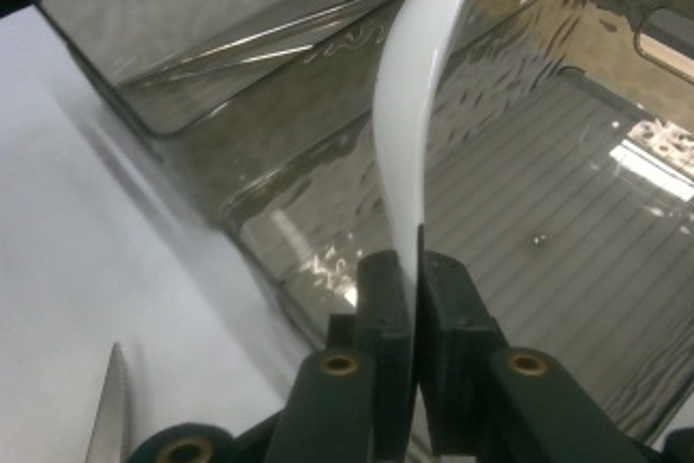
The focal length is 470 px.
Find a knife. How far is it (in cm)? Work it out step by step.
Location: (110, 442)
Edge pixels: (94, 428), (128, 436)
Size in pixels = sqrt((128 - 94)^2 + (436 - 428)^2) = 35 px
Physical size ≈ 1.6 cm
Distance from the camera = focal length * physical size / size in pixels = 470 * 1.6 / 35 = 21.5 cm
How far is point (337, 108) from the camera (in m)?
0.251
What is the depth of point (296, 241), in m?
0.227
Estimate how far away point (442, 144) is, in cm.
26.7
